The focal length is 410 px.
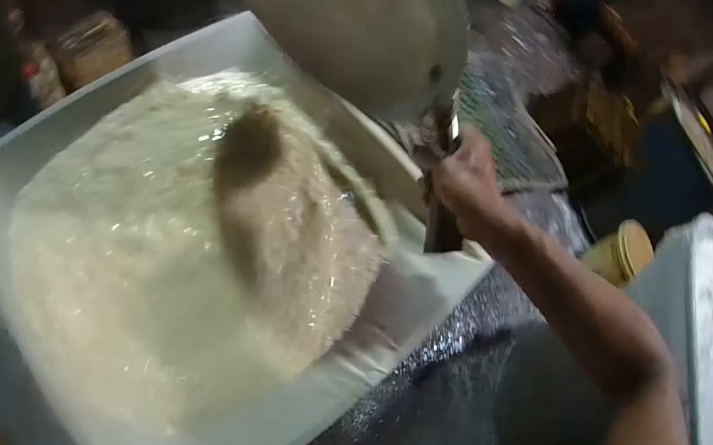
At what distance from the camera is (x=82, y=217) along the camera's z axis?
441 mm

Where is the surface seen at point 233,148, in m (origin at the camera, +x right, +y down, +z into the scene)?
(-0.167, -0.103, 0.534)

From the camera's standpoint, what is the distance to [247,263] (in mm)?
496

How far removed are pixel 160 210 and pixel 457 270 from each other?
1.317ft

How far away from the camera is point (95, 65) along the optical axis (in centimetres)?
132.1

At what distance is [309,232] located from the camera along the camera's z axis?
0.545m

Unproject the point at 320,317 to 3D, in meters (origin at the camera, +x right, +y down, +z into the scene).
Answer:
(-0.044, 0.121, 0.507)

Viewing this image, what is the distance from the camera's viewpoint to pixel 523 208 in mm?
2203

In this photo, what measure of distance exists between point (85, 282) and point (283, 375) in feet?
0.903

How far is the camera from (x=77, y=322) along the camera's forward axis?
393 millimetres

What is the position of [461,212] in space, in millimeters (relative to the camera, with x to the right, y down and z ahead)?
(99, -10, 372)

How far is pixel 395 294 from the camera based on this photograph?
1.742ft

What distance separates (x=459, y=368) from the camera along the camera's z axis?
5.331ft

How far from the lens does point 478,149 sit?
0.391 meters

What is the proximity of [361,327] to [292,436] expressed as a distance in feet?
0.549
